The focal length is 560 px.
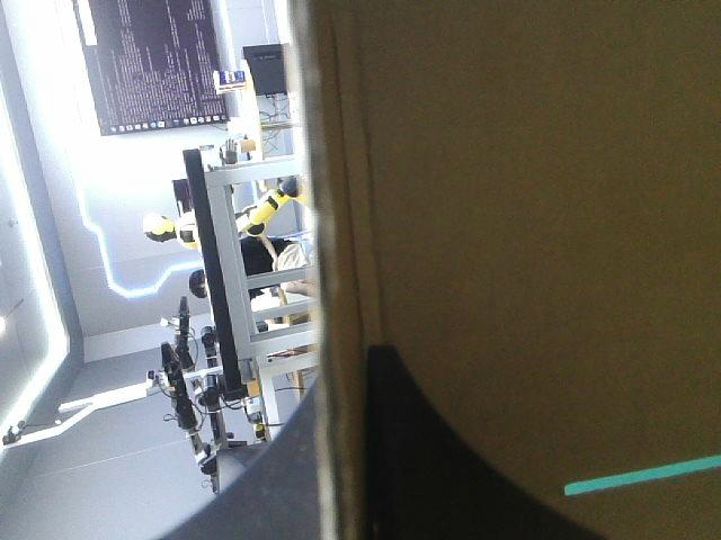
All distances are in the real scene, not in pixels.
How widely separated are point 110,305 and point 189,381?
3749mm

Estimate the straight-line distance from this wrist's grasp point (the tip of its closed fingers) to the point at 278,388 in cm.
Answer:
201.2

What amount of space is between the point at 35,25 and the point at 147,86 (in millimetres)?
978

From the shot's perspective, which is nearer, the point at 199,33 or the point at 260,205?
the point at 260,205

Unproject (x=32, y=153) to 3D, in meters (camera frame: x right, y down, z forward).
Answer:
(-2.785, -0.768, 4.844)

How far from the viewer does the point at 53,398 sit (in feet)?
15.554

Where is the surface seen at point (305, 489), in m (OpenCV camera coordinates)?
(-0.006, 0.030, 0.068)

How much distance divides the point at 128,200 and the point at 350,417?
18.246 ft

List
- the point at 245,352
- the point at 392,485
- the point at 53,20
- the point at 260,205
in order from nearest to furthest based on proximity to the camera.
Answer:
the point at 392,485
the point at 245,352
the point at 260,205
the point at 53,20

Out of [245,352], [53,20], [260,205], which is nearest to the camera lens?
[245,352]

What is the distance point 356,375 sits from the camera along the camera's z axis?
0.104 m

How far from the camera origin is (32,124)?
4889mm

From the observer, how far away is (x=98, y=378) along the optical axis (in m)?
5.014

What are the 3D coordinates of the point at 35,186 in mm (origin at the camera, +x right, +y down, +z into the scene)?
(-2742, -483, 4818)

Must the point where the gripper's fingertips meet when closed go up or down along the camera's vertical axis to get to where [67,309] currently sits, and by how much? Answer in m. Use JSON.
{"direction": "down", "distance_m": 0.578}

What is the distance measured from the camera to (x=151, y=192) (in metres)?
5.267

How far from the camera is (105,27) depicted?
498.5 cm

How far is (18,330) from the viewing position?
14.358ft

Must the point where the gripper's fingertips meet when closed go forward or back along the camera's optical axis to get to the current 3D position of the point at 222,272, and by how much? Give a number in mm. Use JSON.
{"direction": "forward", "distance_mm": 1712}

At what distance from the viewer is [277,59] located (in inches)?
200.73

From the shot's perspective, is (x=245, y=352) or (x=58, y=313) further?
(x=58, y=313)

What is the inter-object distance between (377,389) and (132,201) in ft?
18.237

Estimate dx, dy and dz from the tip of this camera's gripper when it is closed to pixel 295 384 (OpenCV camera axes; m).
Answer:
(-0.236, 0.522, 2.050)

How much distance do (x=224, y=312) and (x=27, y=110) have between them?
4081mm

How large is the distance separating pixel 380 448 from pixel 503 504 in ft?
0.081

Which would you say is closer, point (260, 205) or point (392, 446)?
point (392, 446)

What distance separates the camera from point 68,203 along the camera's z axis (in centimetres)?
506.0
